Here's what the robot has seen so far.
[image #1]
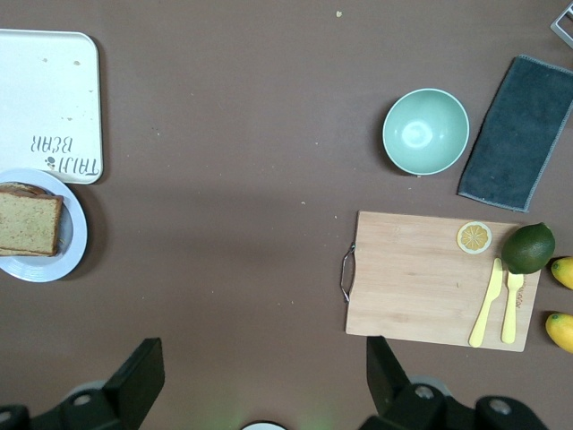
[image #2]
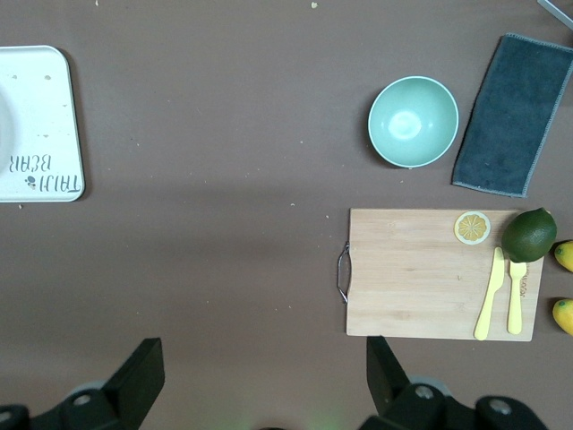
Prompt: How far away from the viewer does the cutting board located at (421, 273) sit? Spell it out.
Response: Six hundred one millimetres

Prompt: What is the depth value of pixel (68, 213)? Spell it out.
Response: Six hundred forty-one millimetres

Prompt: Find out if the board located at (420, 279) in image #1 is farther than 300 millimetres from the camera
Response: Yes

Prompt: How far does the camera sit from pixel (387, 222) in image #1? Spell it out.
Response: Six hundred ten millimetres

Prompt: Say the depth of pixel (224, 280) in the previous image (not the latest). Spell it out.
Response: Six hundred sixty-seven millimetres

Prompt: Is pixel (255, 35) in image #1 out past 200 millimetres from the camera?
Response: Yes

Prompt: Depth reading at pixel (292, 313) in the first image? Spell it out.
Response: Six hundred sixty-seven millimetres

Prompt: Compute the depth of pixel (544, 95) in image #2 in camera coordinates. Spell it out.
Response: Five hundred thirty-nine millimetres

